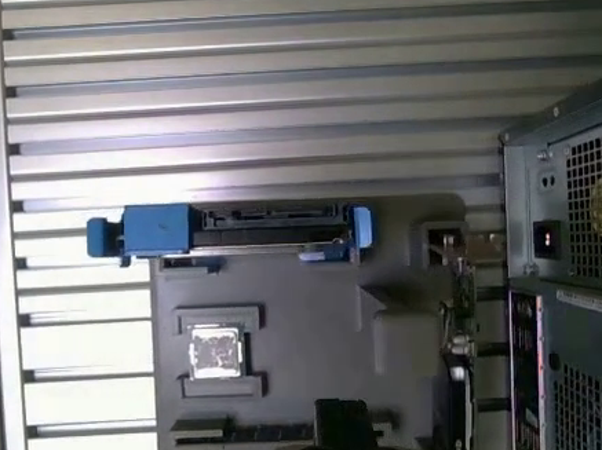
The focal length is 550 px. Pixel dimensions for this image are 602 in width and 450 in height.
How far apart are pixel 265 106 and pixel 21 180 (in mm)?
178

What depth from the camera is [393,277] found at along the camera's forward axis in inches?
14.59

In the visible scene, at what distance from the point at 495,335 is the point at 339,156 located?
0.545 ft

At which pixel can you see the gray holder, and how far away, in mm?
[317,326], 369 mm

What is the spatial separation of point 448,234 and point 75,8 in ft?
0.97

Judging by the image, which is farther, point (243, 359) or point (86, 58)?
point (86, 58)

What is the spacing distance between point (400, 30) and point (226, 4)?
122mm

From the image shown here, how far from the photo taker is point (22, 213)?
1.243 ft

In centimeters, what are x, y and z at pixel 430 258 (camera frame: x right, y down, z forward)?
(8.0, 2.1, 33.6)

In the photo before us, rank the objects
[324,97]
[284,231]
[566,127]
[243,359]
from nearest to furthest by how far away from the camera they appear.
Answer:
[284,231], [566,127], [243,359], [324,97]

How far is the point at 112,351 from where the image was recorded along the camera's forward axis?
375mm

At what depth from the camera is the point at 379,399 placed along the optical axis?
367mm

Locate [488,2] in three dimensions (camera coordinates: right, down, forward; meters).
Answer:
(0.130, -0.155, 0.383)

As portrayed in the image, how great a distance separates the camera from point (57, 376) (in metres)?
0.38

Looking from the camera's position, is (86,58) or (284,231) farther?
(86,58)

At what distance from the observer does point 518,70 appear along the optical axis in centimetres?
38.1

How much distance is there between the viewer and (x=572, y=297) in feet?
0.93

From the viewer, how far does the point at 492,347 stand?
37.7 centimetres

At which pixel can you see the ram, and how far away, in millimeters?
(261,434), 359 millimeters
